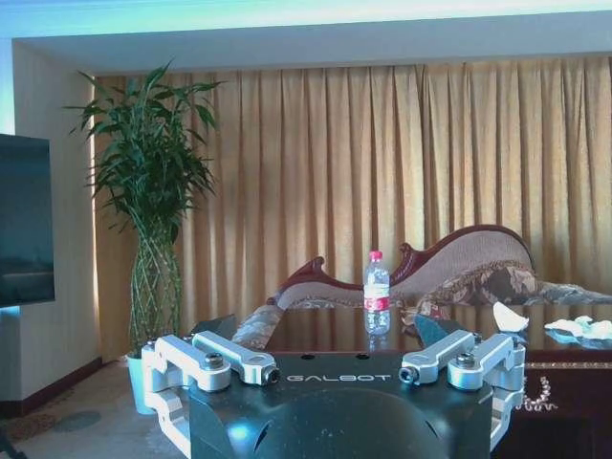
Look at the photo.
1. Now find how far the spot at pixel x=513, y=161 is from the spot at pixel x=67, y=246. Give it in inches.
134.6 inches.
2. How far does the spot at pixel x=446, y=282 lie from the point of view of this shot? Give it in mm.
2219 millimetres.
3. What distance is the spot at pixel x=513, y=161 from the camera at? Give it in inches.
115.5 inches.
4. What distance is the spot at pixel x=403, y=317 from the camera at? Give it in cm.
107.7 centimetres.
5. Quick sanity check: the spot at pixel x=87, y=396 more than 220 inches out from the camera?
No.
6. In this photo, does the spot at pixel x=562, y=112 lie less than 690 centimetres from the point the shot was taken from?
Yes.
